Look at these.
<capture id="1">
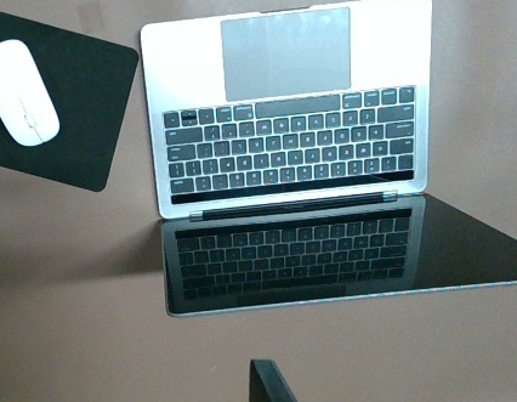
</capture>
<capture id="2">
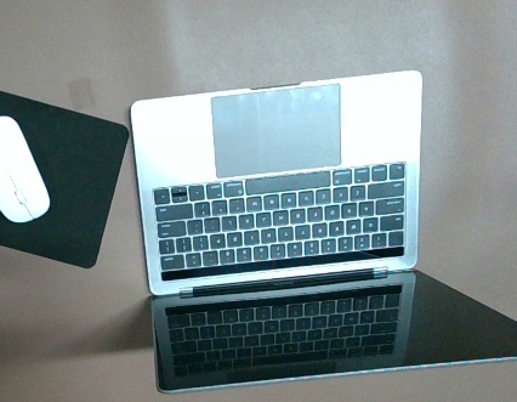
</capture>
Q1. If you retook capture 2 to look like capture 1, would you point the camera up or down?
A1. down

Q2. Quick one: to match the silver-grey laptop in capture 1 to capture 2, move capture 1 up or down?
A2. down

